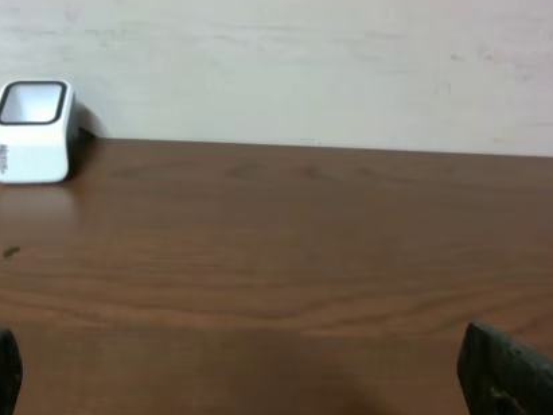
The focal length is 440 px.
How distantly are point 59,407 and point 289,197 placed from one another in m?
0.313

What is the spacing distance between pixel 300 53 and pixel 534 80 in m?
0.306

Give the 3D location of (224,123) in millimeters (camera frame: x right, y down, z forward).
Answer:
(-73, -115, 594)

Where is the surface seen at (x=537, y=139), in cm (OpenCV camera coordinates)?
(36.0, -9.4, 64.1)

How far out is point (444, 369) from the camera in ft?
1.019

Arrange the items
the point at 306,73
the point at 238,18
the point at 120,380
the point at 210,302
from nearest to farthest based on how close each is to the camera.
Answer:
the point at 120,380 → the point at 210,302 → the point at 238,18 → the point at 306,73

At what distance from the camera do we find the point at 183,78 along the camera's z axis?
0.558m

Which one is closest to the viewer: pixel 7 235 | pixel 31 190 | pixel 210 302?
pixel 210 302

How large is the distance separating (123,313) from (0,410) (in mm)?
249

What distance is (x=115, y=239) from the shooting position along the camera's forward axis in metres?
0.397

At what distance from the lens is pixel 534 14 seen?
1.818ft

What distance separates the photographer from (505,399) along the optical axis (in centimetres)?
8.5

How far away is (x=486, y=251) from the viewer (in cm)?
43.9

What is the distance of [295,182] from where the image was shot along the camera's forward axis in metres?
0.525

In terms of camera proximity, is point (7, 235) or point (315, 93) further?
point (315, 93)

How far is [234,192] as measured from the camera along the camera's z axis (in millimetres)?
493

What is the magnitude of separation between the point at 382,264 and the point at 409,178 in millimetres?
192

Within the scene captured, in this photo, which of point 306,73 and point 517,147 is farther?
point 517,147

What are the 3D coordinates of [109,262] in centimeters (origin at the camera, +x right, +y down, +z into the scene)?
(-14.6, 4.8, 36.8)

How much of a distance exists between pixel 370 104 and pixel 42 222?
42.9 cm

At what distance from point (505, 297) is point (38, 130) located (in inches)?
18.68

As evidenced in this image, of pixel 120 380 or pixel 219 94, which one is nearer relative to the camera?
pixel 120 380

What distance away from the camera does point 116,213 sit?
0.433 metres
